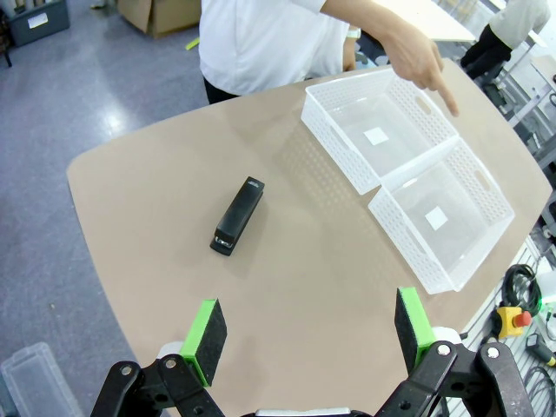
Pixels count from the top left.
distance camera to the spot at pixel x=433, y=310 (inches) = 19.0
depth of the stapler near x=239, y=216 (inches) = 16.5
the spot at pixel x=88, y=316 depth from viewpoint (inches) = 42.8
the spot at pixel x=138, y=327 camera distance (inches) = 14.6
